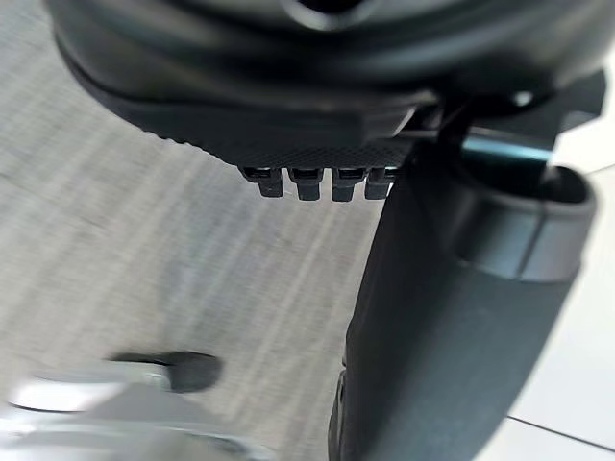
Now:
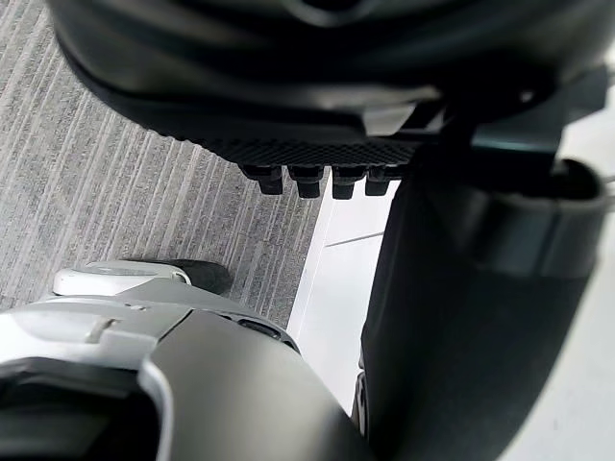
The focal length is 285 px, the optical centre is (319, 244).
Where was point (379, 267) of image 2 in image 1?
on the gripper
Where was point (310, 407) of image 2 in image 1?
out of view
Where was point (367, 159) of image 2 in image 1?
on the gripper
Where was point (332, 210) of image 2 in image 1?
hidden
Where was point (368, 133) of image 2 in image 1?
on the gripper
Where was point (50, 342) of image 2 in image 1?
out of view
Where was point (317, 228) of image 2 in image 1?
hidden
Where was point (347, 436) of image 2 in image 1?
out of view
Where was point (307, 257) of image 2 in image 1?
hidden
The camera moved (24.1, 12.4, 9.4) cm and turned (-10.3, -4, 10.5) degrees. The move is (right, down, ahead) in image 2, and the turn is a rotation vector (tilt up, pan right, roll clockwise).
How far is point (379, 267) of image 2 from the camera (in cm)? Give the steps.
In image 1: it moves with the camera, so can't triangulate
Estimated depth: about 6.3 cm
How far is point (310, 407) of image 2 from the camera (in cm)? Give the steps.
In image 1: out of view, so can't triangulate
Estimated depth: about 6.2 cm
